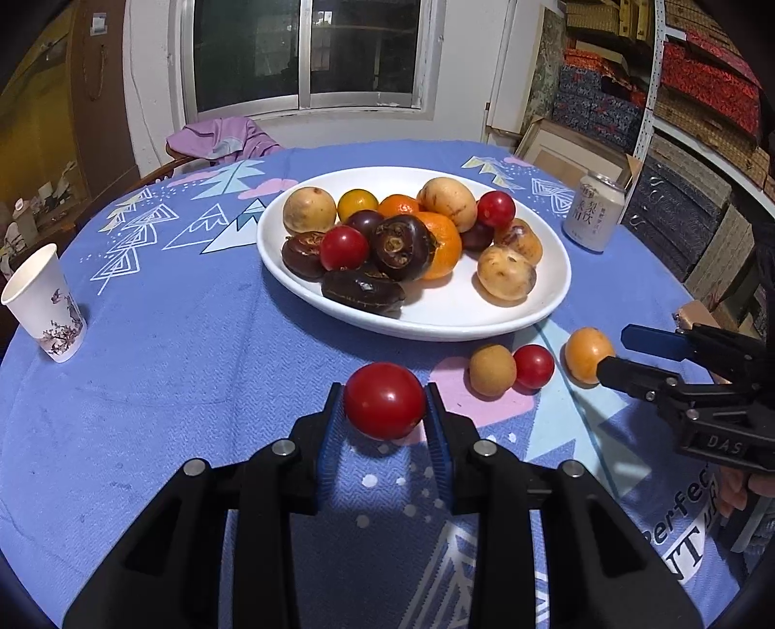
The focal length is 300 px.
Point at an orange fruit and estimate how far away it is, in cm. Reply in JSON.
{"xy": [440, 226], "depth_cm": 18.6}
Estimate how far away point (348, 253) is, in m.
0.173
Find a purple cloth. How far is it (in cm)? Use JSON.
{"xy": [224, 141], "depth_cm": 75.3}
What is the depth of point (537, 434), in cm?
14.3
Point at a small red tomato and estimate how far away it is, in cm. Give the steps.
Position in the image: (383, 394)
Endpoints: (344, 401), (425, 401)
Apparent size = 425 - 344 = 81 px
Physical size ≈ 3.1 cm
Distance from the camera = focal length * physical size / apparent size = 300 * 3.1 / 81 = 11.5 cm
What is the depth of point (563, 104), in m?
1.022
